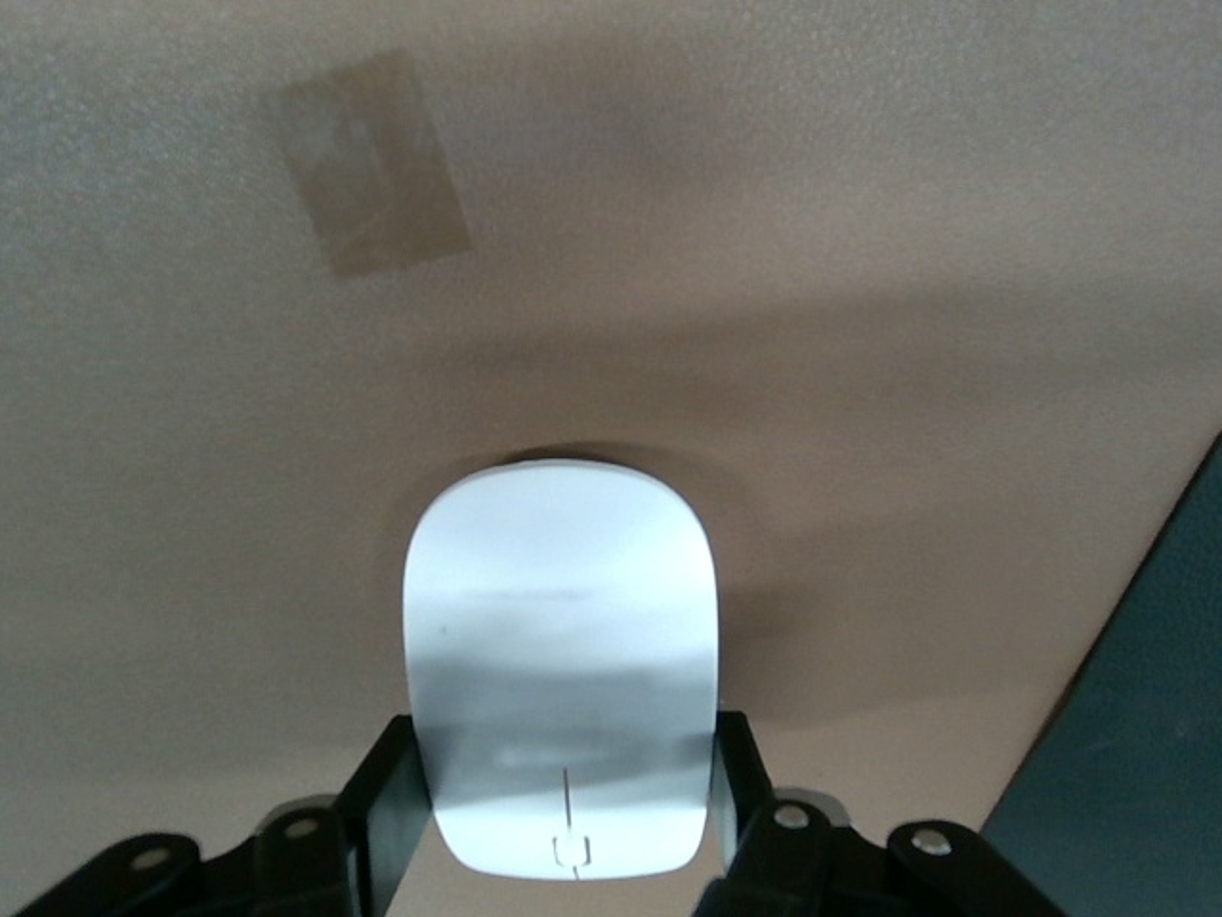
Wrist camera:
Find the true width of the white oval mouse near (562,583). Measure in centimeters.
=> ~5.8 centimeters.
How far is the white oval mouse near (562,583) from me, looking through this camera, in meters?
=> ~0.134 meters.
